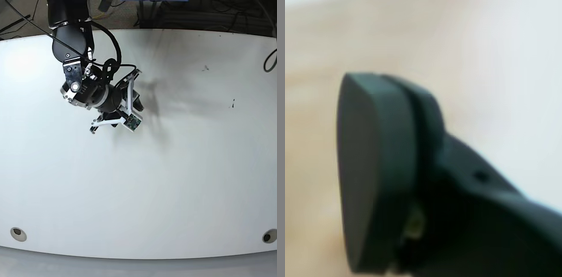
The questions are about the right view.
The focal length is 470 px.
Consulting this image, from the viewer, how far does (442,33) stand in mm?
194

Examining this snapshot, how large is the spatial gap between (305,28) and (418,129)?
0.362ft

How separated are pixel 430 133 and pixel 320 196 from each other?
4.16 inches

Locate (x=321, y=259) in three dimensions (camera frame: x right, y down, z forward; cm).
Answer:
(-4.0, 4.8, 18.3)

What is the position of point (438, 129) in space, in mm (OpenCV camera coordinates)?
(2, -2, 90)

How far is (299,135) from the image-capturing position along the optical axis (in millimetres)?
181

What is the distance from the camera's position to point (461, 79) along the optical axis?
0.194m

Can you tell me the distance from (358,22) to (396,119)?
110mm

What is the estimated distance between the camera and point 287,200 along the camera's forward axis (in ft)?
0.591

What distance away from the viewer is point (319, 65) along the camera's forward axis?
18.3 centimetres

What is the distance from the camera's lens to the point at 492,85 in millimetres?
196

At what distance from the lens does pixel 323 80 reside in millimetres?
184

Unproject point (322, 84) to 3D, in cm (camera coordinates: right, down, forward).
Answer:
(-4.0, -2.2, 18.4)

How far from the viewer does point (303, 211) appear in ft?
0.596

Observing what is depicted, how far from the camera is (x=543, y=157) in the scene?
0.195 metres
